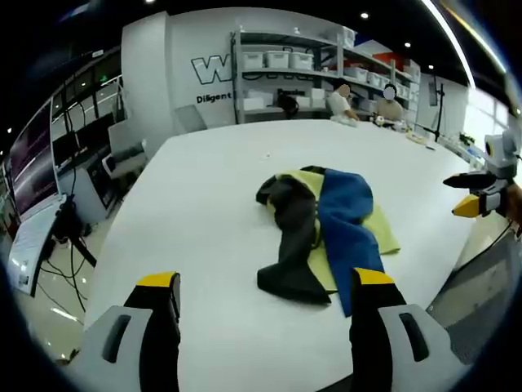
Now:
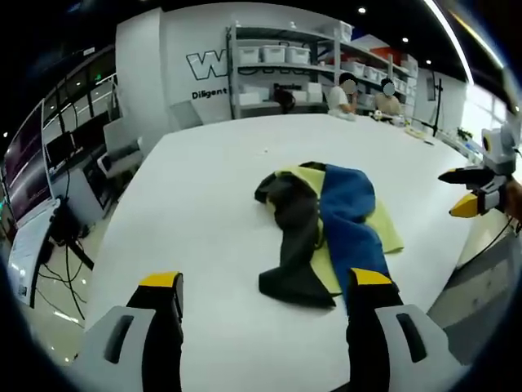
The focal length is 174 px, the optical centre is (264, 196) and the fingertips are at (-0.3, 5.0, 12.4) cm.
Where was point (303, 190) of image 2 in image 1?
[302, 192]
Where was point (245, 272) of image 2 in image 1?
[243, 271]
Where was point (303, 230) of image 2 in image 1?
[301, 230]
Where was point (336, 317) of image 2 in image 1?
[332, 314]
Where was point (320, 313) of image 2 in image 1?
[316, 309]
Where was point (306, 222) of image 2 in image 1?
[304, 223]
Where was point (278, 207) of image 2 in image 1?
[278, 209]
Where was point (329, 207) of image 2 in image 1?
[327, 209]
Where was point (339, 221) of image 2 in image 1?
[337, 222]
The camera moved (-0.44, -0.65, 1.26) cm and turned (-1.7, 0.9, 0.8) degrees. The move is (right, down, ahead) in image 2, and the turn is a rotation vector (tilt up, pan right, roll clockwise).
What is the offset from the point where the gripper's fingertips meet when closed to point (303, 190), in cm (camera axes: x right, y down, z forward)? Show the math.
Same point in image 1: (302, 192)
Lens distortion: small
Without the rotation = (302, 192) rotated by (1.7, -0.9, -0.8) degrees = (299, 186)
Disparity in x = 299 - 303 = -4 px, too small to triangulate
Depth ≈ 29.8 cm
Right of the camera ≈ 6.8 cm
Down from the camera ≈ -0.9 cm
From the fingertips = (right, down, depth) - fingertips = (6.8, -0.9, 29.8) - (-0.3, 5.0, 12.4) = (7.1, -5.9, 17.4) cm
Would the fingertips close on that exact spot? no
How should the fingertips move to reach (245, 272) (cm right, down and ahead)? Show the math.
Same point in image 1: (243, 271)
Lens distortion: small
Without the rotation = (243, 271) rotated by (1.7, -0.9, -0.8) degrees = (241, 265)
Disparity in y = 265 - 272 = -7 px, too small to triangulate
Depth ≈ 22.8 cm
Right of the camera ≈ -2.8 cm
Down from the camera ≈ 10.8 cm
From the fingertips = (right, down, depth) - fingertips = (-2.8, 10.8, 22.8) - (-0.3, 5.0, 12.4) = (-2.5, 5.8, 10.4) cm
Would the fingertips close on that exact spot? no
